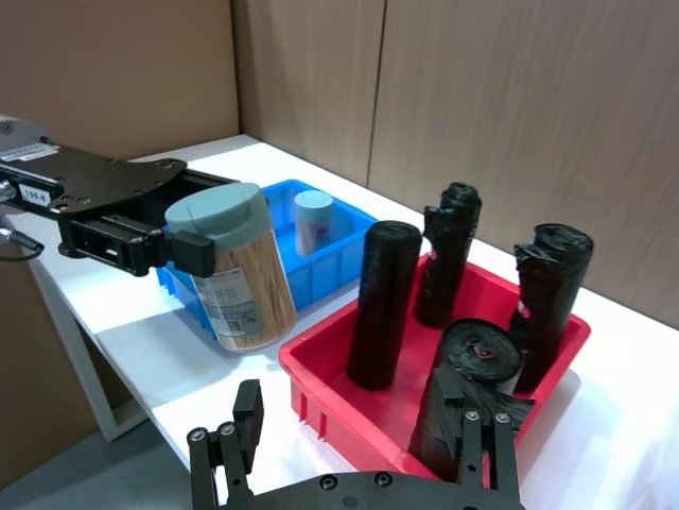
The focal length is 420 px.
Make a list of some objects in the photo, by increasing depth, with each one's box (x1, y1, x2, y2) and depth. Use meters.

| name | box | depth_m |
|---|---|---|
| small jar with lid | [166, 184, 296, 351] | 0.211 |
| black wrapped cylinder | [408, 319, 532, 481] | 0.218 |
| red plastic bin | [279, 264, 591, 478] | 0.282 |
| black wrapped cylinder | [347, 221, 421, 390] | 0.312 |
| black wrapped cylinder | [510, 223, 594, 392] | 0.329 |
| black wrapped cylinder | [415, 183, 482, 328] | 0.399 |
| blue plastic bin | [156, 180, 377, 332] | 0.470 |
| small jar with lid | [294, 190, 333, 257] | 0.514 |

